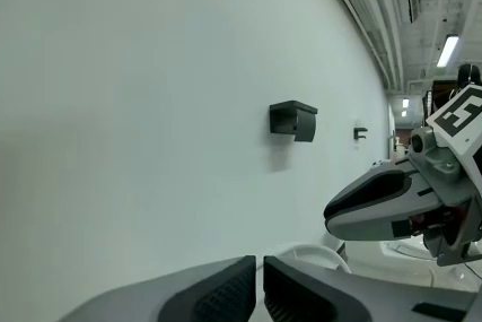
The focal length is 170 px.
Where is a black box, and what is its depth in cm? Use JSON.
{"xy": [294, 120], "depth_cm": 53.5}
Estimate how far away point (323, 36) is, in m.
0.88
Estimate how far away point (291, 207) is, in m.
0.73
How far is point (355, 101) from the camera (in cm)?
135.6
